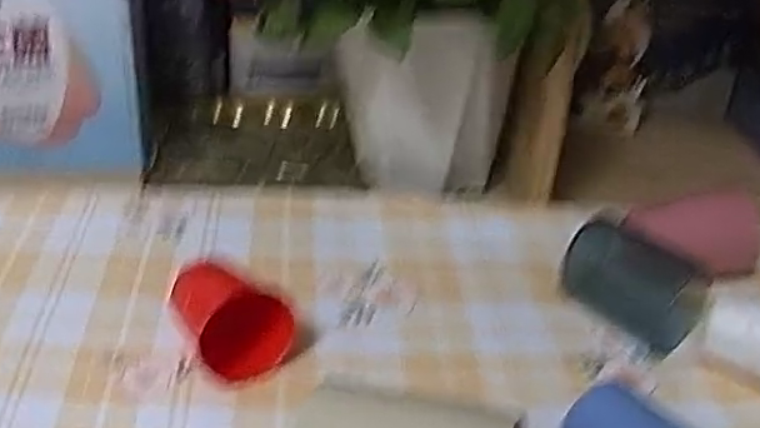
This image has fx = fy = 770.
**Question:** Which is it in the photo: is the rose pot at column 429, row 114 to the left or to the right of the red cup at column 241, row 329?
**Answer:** Right.

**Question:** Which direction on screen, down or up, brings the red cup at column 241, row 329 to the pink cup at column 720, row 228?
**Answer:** Up.

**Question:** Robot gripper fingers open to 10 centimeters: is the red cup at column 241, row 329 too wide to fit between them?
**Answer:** Nope.

